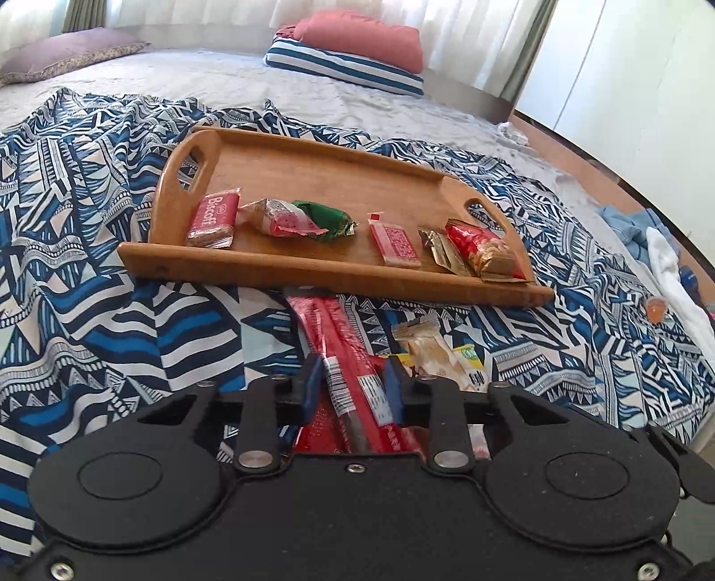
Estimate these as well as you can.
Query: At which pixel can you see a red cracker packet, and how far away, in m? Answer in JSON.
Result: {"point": [483, 250], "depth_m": 0.285}
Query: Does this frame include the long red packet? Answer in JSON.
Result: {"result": true}
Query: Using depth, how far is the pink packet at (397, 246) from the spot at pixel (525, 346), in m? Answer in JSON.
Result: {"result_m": 0.140}
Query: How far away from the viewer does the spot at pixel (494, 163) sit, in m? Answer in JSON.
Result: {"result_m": 0.703}
